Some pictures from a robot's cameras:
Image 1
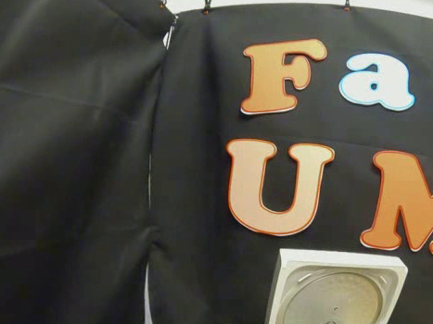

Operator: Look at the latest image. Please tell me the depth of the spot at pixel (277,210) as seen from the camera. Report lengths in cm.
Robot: ~84.5 cm
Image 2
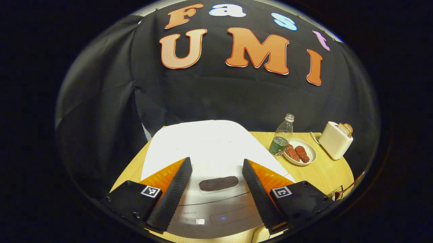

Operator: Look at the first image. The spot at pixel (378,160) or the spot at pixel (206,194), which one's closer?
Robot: The spot at pixel (378,160)
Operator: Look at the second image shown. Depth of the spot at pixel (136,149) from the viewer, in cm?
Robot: ~69.2 cm
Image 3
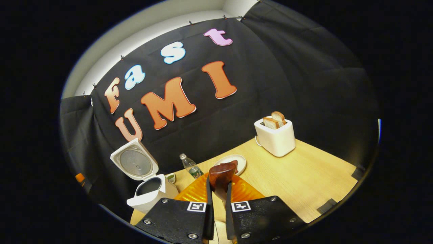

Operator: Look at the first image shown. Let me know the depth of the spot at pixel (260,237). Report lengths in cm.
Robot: ~86.1 cm
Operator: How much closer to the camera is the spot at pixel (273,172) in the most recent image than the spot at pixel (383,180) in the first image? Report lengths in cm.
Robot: 36.7 cm
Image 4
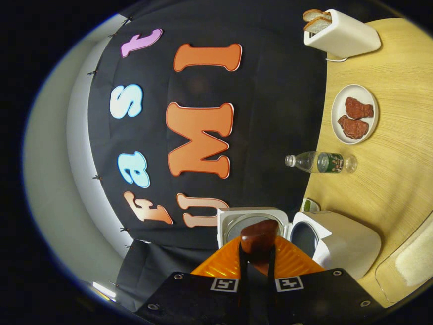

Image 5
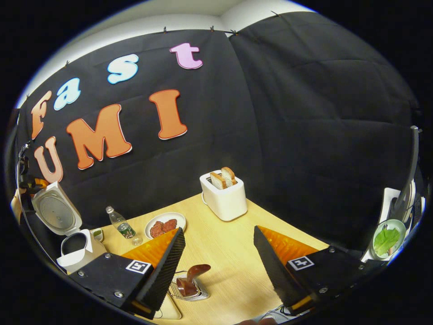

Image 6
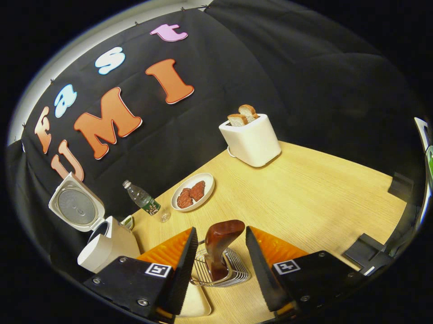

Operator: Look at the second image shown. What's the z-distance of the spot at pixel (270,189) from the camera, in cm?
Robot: ~7.4 cm
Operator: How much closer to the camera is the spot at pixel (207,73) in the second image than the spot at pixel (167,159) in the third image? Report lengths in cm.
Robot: 26.6 cm
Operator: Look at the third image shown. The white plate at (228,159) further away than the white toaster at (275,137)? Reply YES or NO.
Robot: YES
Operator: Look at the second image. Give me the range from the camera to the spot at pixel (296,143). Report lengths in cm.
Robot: ~44.0 cm
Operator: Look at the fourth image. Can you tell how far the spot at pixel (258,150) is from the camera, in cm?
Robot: ~69.5 cm
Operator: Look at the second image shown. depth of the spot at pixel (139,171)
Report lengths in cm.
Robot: ~30.2 cm
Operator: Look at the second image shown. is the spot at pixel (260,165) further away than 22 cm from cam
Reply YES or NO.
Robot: NO
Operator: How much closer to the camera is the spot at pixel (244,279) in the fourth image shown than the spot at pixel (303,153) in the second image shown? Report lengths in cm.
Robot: 29.0 cm
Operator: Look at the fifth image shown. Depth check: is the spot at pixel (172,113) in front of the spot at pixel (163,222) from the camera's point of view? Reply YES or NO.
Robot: NO
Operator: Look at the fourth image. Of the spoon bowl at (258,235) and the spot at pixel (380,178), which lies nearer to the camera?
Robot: The spoon bowl at (258,235)
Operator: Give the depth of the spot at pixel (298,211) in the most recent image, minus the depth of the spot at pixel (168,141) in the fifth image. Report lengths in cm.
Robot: -50.0 cm
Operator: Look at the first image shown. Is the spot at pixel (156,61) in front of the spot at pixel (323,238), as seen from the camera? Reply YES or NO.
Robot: NO
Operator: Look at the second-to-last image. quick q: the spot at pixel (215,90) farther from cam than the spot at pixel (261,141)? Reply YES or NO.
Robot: NO
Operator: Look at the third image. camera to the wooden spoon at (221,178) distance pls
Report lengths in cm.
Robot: ~9.4 cm
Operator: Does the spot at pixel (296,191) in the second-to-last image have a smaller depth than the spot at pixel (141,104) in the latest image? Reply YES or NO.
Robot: NO
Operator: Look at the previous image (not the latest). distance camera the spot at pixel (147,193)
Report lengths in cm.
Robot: ~75.3 cm
